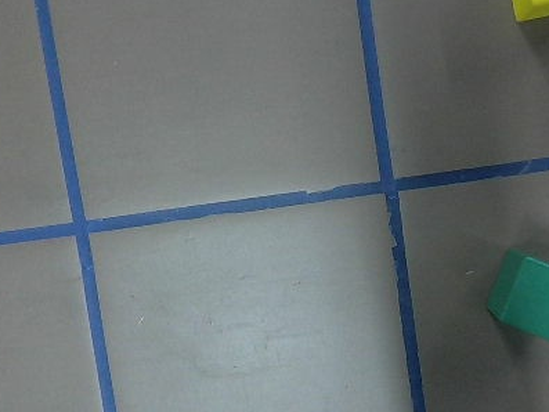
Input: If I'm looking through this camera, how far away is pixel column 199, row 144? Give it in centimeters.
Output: 49.4 cm
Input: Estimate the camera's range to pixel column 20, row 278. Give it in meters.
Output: 0.517 m
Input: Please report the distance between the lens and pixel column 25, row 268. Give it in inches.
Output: 20.3 in
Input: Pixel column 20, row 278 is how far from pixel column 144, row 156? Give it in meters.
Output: 0.136 m
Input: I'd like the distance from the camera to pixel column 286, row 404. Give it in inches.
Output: 19.6 in
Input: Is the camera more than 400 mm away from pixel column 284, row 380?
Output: yes
